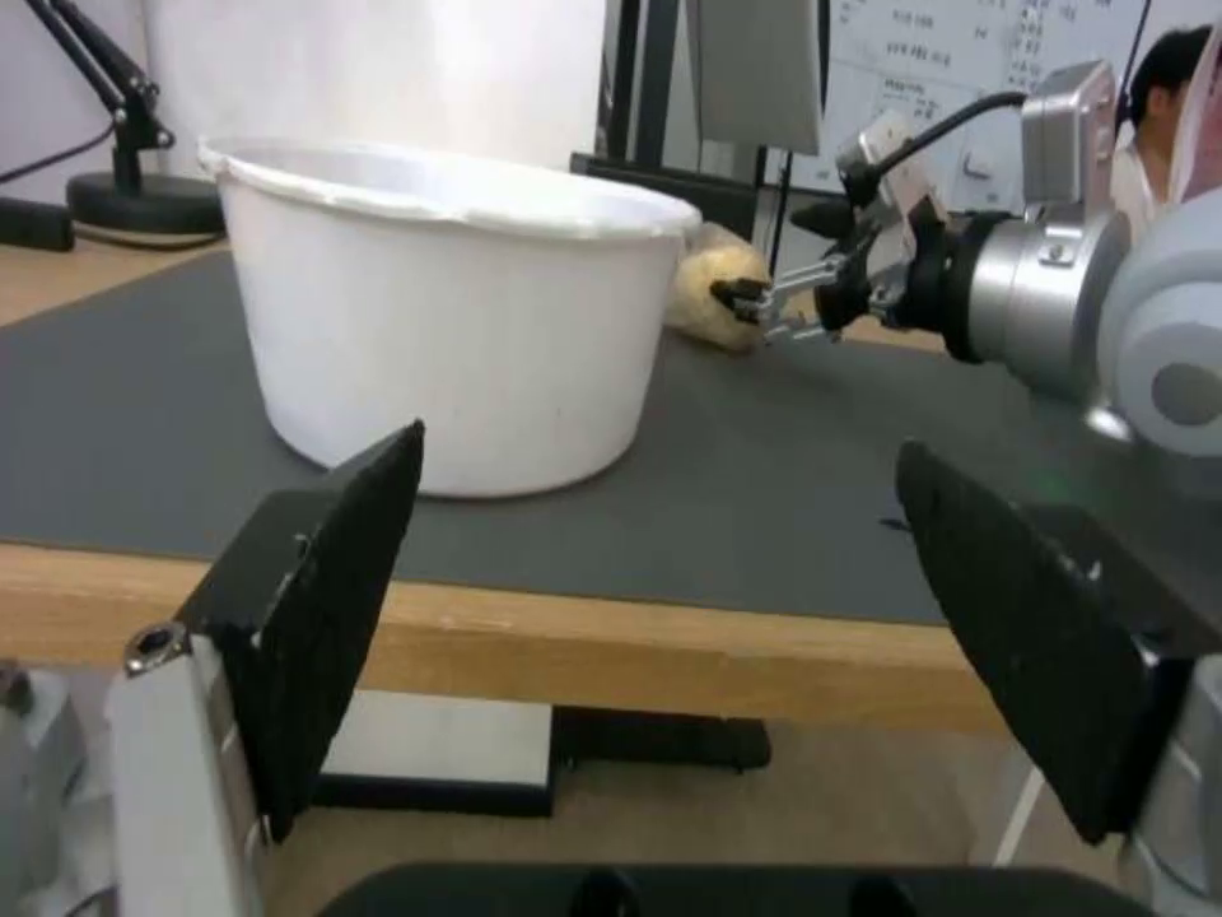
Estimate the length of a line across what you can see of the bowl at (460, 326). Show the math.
Actual size ≈ 18.0 cm
Opposite edges: (241, 297), (656, 353)
Apparent size = √((656 − 241)² + (353 − 297)²) = 419 px
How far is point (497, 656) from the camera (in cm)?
22.2
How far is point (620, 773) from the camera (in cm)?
129.0
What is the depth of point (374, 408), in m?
0.244
